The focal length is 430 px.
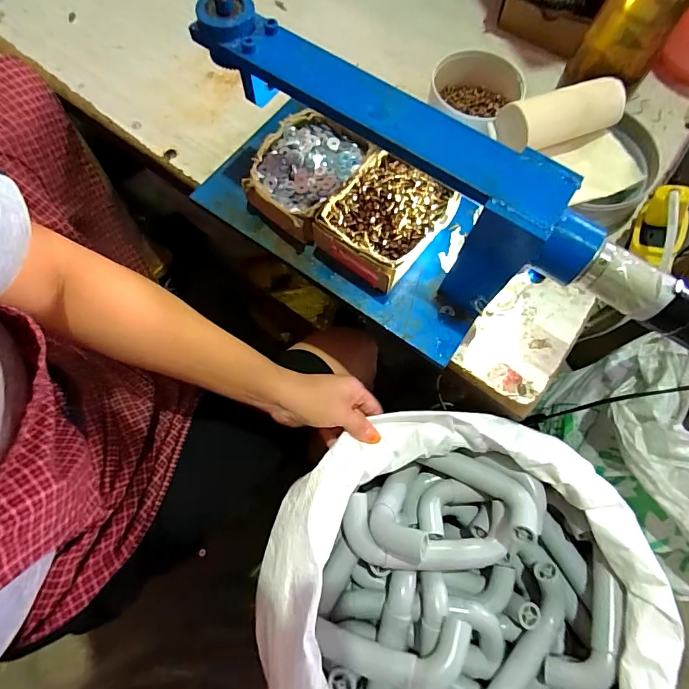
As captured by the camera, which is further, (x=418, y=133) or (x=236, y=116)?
(x=236, y=116)

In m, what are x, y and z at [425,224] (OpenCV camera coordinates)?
(0.085, -0.127, 0.438)

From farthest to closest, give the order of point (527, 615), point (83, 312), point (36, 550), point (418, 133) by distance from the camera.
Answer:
point (527, 615), point (83, 312), point (418, 133), point (36, 550)

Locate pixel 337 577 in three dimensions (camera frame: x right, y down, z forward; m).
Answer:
(-0.007, 0.241, 0.467)

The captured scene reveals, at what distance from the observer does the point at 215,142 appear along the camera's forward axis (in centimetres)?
53.8

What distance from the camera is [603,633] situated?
0.446 meters

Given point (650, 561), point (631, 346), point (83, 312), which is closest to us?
point (83, 312)

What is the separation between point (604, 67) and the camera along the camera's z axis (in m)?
0.529

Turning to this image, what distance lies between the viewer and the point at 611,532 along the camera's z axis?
44.2cm

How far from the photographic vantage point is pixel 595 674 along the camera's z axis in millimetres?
433

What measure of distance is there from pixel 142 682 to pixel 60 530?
0.331 metres

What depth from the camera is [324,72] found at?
339 mm

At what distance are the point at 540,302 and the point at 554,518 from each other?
0.835ft

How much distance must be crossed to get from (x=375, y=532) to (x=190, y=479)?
0.957ft

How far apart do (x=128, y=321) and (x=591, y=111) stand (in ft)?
1.726

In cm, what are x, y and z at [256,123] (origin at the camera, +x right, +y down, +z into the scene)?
(-11.5, -29.1, 54.3)

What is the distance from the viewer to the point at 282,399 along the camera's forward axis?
413 mm

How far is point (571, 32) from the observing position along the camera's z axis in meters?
0.565

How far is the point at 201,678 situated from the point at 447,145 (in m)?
0.624

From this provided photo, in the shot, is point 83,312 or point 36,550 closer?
point 36,550

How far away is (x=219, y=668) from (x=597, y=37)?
2.852 ft

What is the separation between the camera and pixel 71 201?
22.64 inches

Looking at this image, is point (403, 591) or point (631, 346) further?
point (631, 346)
